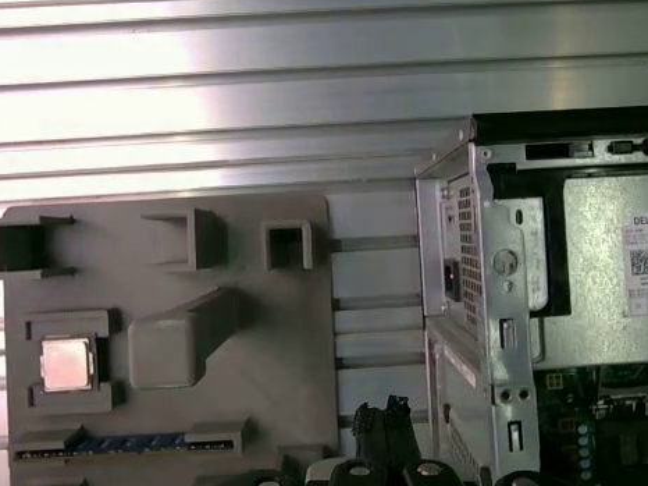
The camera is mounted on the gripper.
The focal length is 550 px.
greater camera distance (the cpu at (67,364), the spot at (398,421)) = the cpu at (67,364)
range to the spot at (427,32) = 374 mm
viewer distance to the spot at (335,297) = 379 mm
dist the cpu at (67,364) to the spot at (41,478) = 82 mm
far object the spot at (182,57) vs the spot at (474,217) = the spot at (182,57)
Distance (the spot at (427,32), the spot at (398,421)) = 299 mm
